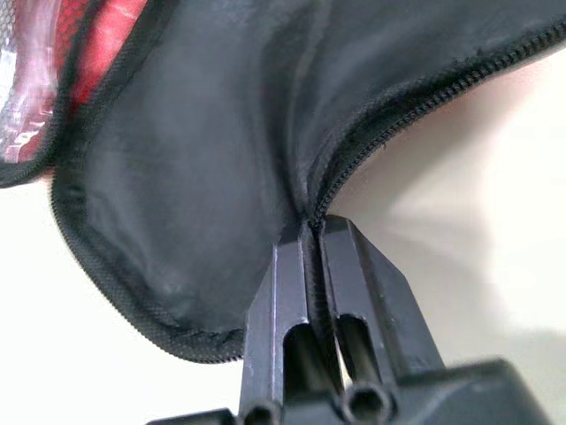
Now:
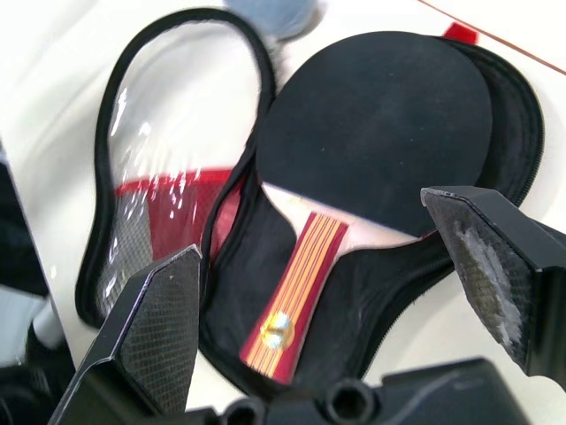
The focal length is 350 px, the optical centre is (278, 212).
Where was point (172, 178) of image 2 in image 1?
out of view
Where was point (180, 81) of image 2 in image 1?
out of view
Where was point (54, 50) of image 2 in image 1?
out of view
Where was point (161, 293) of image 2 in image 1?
on the gripper
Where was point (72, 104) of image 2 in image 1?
out of view
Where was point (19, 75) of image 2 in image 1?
out of view
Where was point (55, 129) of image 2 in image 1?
out of view
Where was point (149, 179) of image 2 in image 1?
out of view
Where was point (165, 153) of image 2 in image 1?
out of view
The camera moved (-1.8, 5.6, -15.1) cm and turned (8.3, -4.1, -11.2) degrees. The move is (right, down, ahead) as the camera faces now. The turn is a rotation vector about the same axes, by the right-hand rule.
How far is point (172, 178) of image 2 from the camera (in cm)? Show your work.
Match in image 1: out of view, so can't triangulate
Depth by eye ≈ 27.4 cm
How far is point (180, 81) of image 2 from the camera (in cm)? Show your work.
Match in image 1: out of view, so can't triangulate
Depth by eye ≈ 31.5 cm
